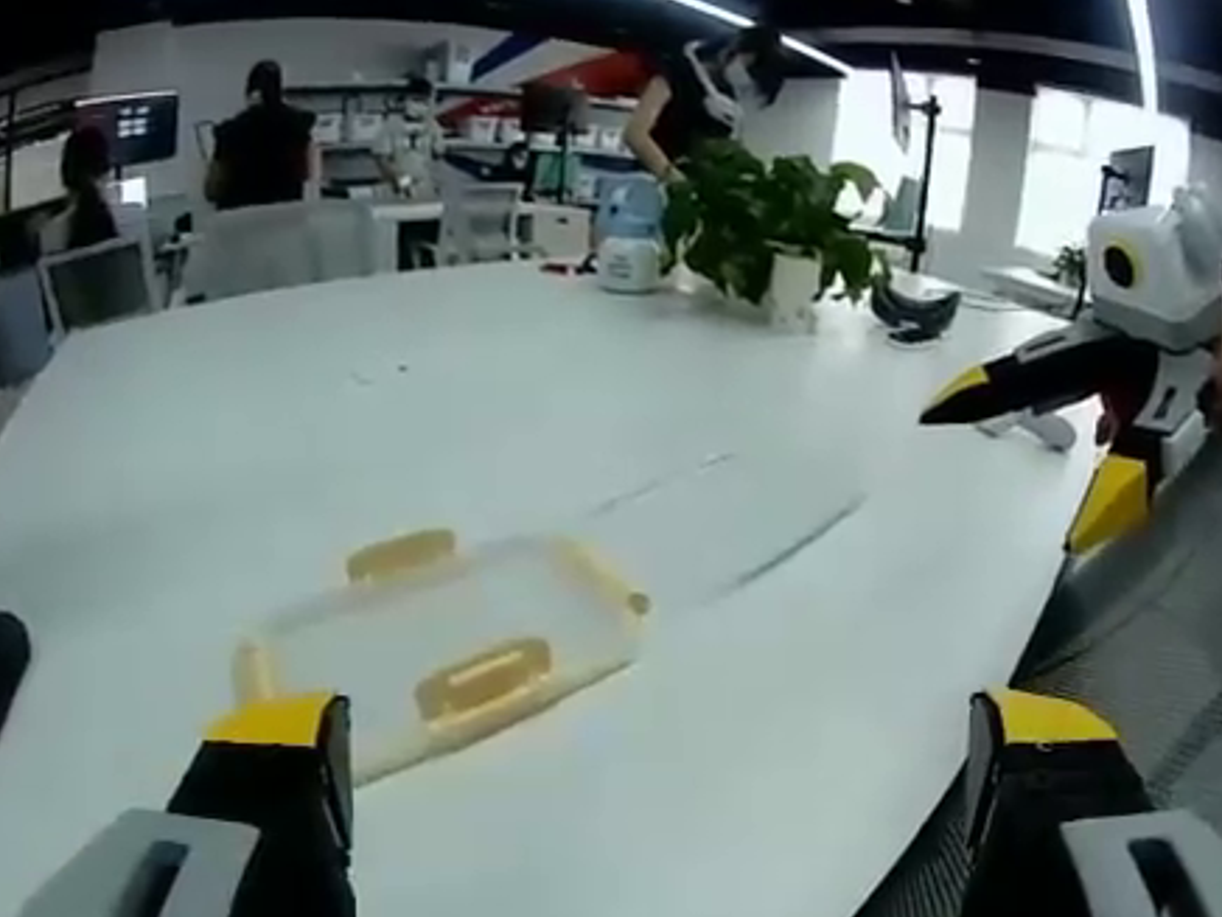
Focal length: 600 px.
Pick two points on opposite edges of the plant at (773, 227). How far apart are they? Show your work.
Physical span ≈ 31.7 cm
Endpoints: (666, 208), (868, 244)
Apparent span = √((868 − 666)² + (244 − 208)²) = 205 px
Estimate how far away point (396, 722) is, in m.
0.206
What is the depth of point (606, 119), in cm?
472.0
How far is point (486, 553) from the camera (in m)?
0.323
